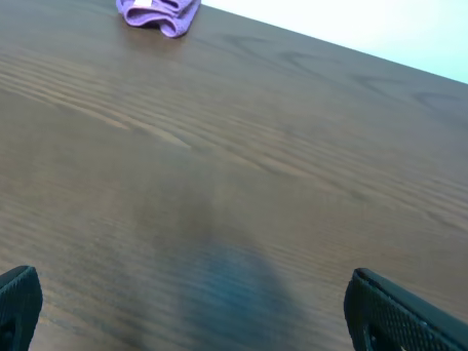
claw tip to the folded purple cloth located at x=158, y=5 distance (mm): 413
